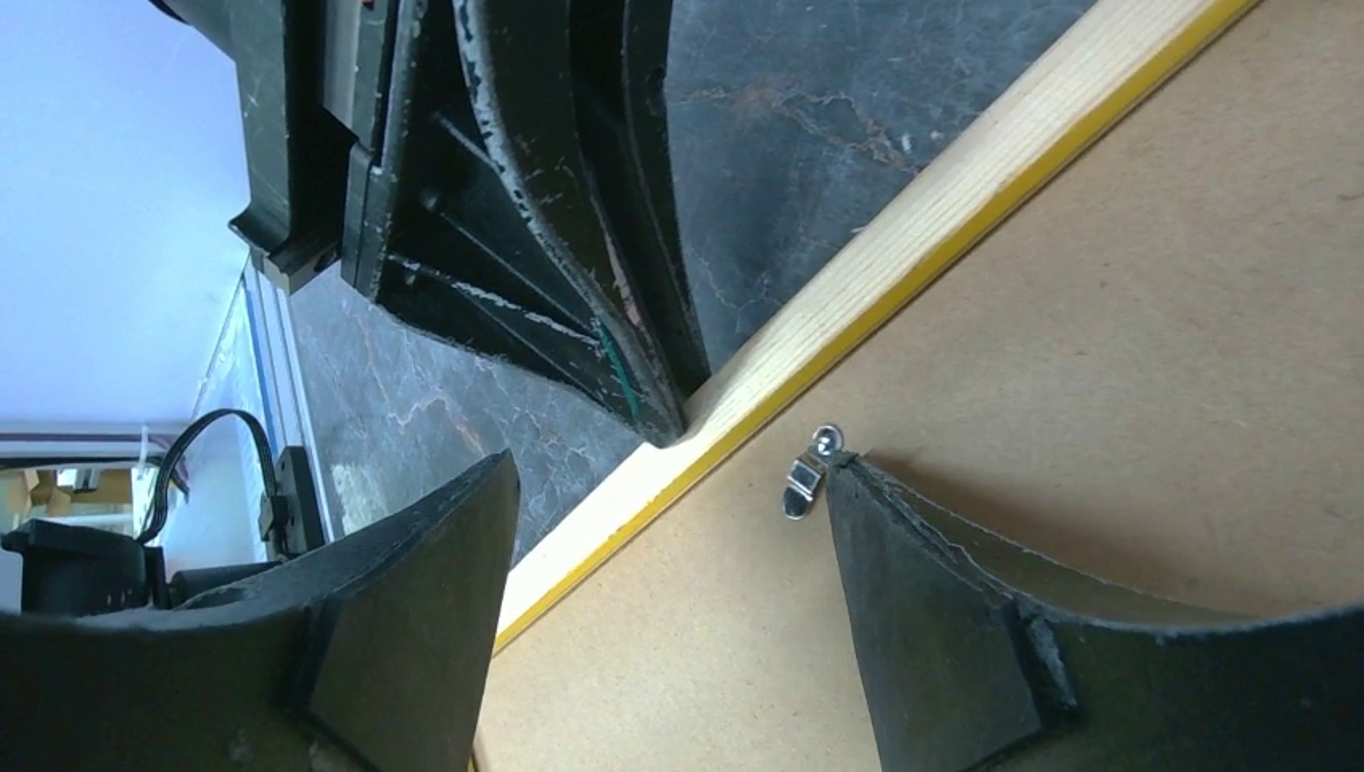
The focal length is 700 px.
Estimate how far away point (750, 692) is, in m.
0.169
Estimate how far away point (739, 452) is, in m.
0.176
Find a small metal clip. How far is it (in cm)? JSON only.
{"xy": [821, 438], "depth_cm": 16.0}
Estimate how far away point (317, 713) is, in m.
0.066
